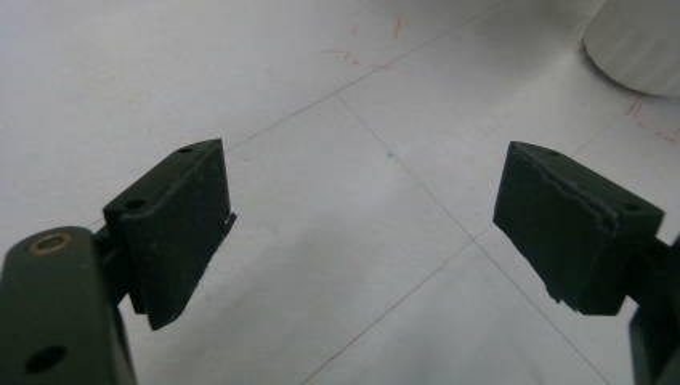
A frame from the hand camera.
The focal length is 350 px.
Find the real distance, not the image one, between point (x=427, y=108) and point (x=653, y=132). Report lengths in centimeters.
11.3 centimeters.
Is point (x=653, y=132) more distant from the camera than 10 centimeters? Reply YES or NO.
YES.
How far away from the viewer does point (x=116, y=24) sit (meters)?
0.184 meters.
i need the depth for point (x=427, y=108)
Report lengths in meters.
0.171 meters.
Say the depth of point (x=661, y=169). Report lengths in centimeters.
16.0 centimeters.
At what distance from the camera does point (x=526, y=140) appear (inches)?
6.5 inches.
